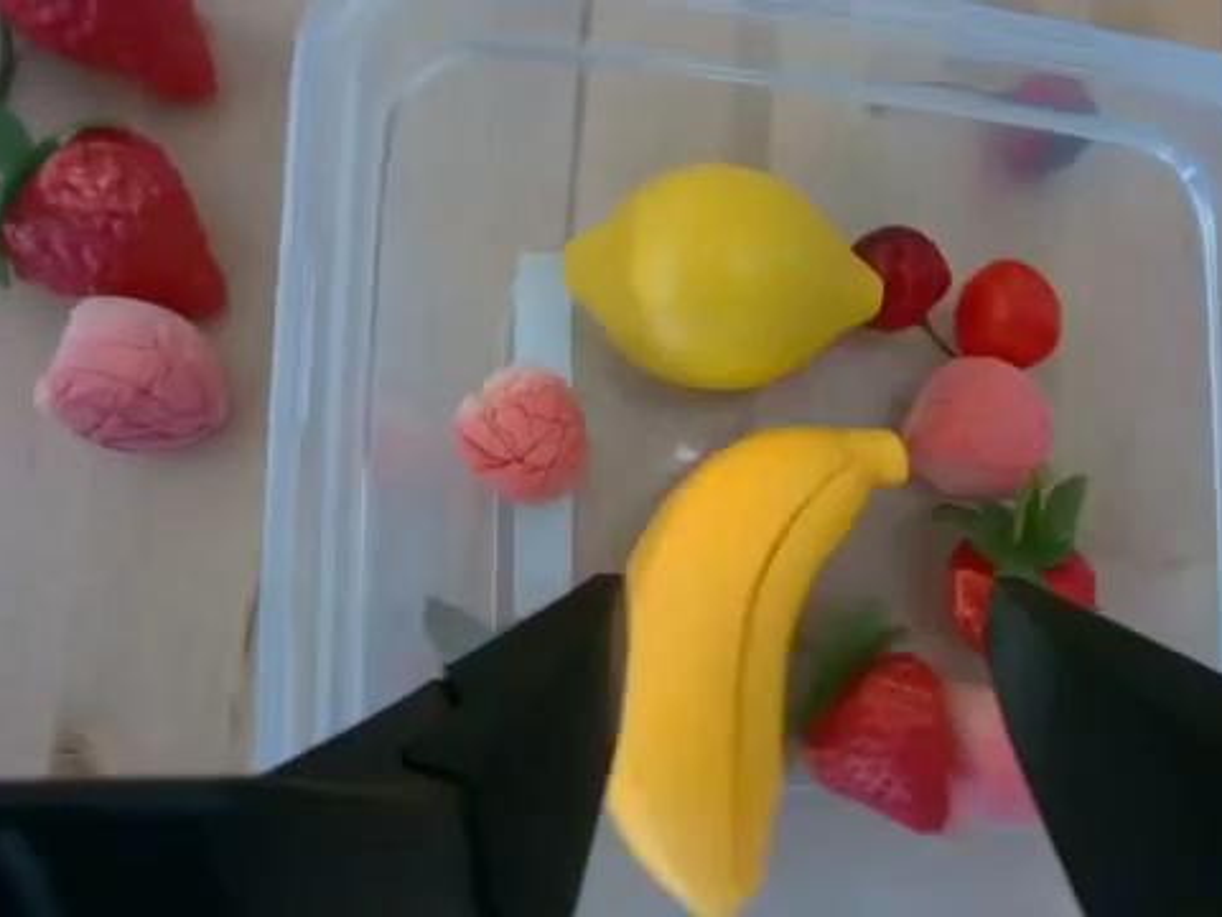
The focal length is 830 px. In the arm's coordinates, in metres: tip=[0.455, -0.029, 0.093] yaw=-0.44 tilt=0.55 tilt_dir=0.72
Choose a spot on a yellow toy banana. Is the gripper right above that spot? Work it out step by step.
Yellow toy banana: at (714, 648)
Spot straight below the gripper: (738, 606)
Error right in the image ≈ -0.005 m
Error up in the image ≈ -0.008 m
Image right, in the arm's axes = (cos(yaw), sin(yaw)) = (cos(-0.44), sin(-0.44)) = (0.905, -0.426)
Image up, in the arm's axes = (-sin(yaw), cos(yaw)) = (0.426, 0.905)
Move = error right × image right + error up × image up = -0.005 × (0.905, -0.426) + (-0.008) × (0.426, 0.905) = (-0.008, -0.005) m
Target = tip + move = (0.455, -0.029) + (-0.008, -0.005) = (0.447, -0.034) m
Distance to move = √((-0.008)² + (-0.005)²) = 0.009 m
Lined up (within 0.02 m)? 0.009 < 0.02, so yes
